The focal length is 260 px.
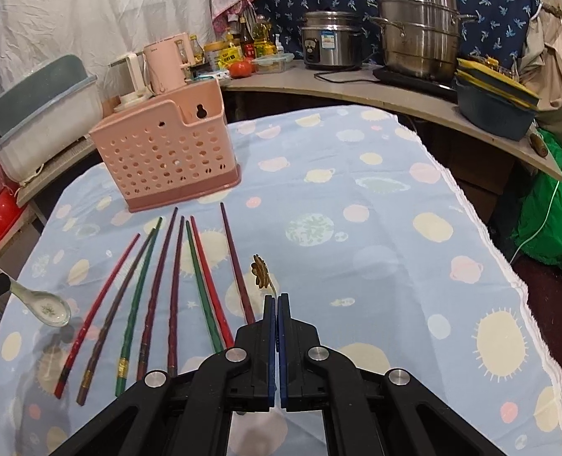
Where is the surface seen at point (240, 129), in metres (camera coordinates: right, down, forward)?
(-0.081, -0.198, 0.488)

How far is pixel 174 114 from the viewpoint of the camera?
0.273 meters

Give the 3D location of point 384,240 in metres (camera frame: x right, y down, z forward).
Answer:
(0.106, 0.012, 0.250)

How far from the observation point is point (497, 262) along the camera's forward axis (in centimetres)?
20.5

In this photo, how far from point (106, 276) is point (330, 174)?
0.325 m

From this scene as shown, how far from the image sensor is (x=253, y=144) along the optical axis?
44.0cm

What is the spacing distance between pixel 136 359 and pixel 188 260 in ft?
0.404

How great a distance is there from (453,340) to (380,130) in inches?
14.60

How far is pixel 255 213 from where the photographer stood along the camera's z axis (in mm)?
313

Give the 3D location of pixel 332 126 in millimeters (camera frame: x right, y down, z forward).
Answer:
(95, -188, 446)

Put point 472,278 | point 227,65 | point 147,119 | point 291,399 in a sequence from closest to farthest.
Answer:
point 291,399 < point 472,278 < point 147,119 < point 227,65

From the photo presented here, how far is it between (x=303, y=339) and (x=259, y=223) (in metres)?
0.221

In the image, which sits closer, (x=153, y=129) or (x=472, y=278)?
(x=472, y=278)

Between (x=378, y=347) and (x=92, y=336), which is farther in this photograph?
(x=92, y=336)

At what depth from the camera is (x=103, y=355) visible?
0.191 metres

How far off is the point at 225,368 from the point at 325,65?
106.9 cm

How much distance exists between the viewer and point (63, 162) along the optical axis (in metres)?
0.506

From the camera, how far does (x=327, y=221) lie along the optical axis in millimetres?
284

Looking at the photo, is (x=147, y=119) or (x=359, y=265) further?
(x=147, y=119)

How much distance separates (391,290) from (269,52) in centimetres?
123.8

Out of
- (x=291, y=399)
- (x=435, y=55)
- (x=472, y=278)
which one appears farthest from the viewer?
(x=435, y=55)

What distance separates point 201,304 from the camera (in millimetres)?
230

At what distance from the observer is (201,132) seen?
0.300 metres
